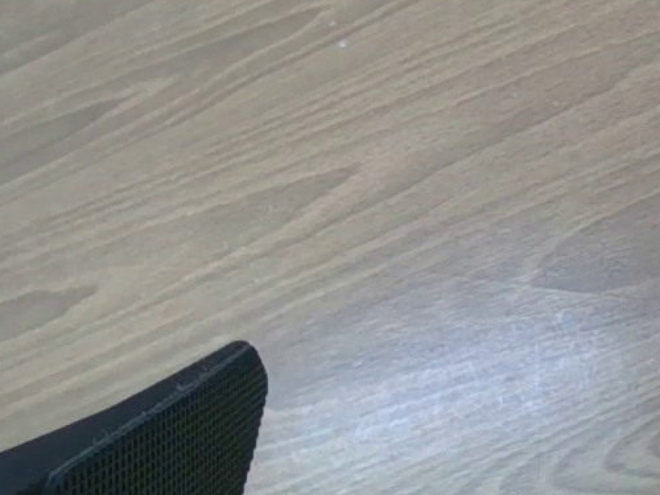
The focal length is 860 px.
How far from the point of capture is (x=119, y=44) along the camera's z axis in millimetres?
428

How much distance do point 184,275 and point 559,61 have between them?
181 mm

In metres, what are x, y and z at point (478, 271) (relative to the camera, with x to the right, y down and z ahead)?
(0.055, 0.009, 0.317)

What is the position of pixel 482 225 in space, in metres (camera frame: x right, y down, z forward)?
(0.057, -0.008, 0.319)

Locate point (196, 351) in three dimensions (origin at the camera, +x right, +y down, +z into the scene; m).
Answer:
(-0.052, 0.043, 0.377)

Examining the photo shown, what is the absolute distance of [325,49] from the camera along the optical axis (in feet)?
1.208

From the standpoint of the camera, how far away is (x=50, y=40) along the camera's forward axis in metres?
0.451

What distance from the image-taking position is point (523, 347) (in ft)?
0.995

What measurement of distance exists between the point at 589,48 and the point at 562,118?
0.092ft

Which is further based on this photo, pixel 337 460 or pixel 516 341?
pixel 337 460

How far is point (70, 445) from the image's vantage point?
0.108 meters

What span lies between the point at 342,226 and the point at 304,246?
0.018 meters

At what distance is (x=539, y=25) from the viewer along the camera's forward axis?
31.9 cm

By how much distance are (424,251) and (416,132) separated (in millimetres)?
48

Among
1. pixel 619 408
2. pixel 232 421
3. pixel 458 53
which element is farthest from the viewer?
pixel 458 53

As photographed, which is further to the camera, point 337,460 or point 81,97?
point 81,97

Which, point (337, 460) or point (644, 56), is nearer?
point (644, 56)

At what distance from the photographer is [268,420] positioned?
354mm

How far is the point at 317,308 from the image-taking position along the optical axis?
350 millimetres

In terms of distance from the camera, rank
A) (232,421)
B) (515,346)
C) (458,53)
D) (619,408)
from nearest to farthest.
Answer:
1. (232,421)
2. (619,408)
3. (515,346)
4. (458,53)

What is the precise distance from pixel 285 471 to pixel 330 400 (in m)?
0.033

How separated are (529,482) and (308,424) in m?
0.092

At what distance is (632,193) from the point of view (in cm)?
29.1
